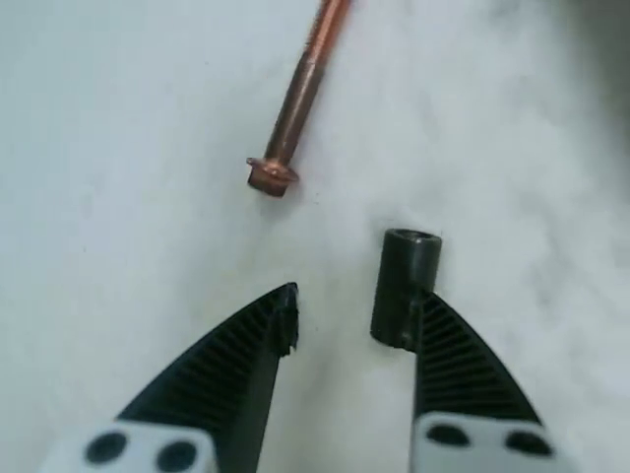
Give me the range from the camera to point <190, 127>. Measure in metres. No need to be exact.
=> ~0.18 metres.
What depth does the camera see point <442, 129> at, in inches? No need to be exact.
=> ~5 inches.
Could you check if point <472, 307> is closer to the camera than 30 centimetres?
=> Yes.
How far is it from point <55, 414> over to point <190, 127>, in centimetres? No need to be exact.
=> ~18 centimetres.
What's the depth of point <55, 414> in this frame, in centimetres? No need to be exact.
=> ~24 centimetres.
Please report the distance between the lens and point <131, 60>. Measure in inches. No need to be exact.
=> ~7 inches.
